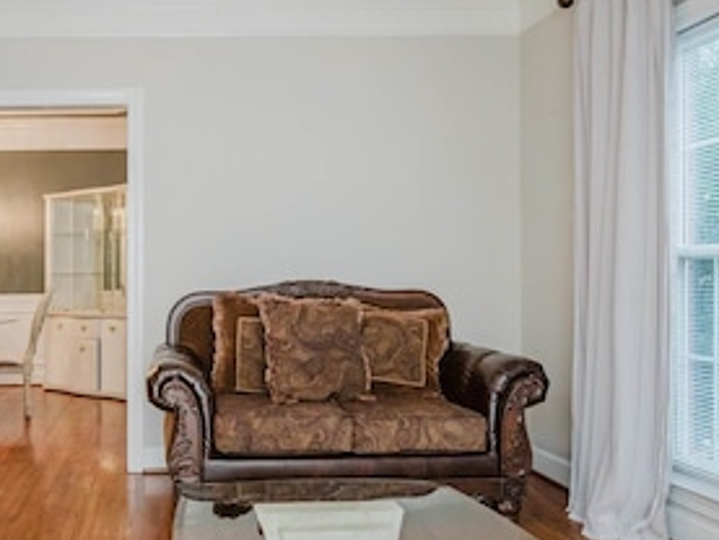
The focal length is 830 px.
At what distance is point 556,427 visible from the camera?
174 inches

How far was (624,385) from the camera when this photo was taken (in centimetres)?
352

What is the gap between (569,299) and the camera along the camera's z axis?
4.37 m

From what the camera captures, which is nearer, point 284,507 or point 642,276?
point 284,507

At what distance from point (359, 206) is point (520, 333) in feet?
3.75

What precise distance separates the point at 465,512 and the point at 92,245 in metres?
6.34

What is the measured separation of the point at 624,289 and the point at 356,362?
1.10 meters

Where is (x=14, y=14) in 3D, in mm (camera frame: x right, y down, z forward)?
(-1865, -1385, 4407)

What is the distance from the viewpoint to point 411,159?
4.85 metres

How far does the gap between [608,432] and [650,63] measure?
4.72ft

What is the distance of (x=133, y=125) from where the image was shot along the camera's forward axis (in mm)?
4546

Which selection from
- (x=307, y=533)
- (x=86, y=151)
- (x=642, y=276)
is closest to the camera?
(x=307, y=533)

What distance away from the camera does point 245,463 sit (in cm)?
327

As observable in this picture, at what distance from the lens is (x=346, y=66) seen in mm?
4788

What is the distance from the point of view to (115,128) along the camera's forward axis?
27.2 ft

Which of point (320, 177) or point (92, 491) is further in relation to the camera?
point (320, 177)

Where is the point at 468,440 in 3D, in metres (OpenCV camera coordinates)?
(0.42, 0.69, 3.45)

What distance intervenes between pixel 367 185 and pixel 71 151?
179 inches

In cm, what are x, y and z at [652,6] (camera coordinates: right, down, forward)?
(107, -97, 357)

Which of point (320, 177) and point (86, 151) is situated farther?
point (86, 151)

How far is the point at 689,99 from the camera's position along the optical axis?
362 cm

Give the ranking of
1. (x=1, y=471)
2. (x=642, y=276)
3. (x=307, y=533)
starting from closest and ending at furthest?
(x=307, y=533) → (x=642, y=276) → (x=1, y=471)

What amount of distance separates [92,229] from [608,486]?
589cm
